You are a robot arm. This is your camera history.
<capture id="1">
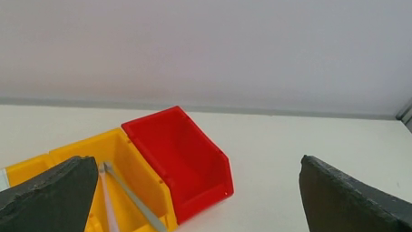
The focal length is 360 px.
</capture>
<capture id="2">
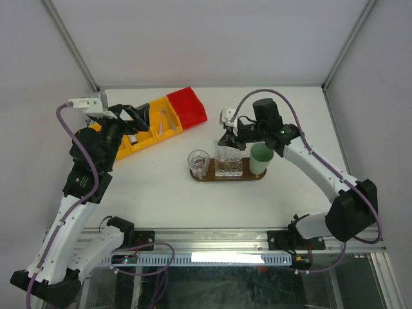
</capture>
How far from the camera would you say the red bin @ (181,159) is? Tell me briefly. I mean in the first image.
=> Maybe 66.1 cm.
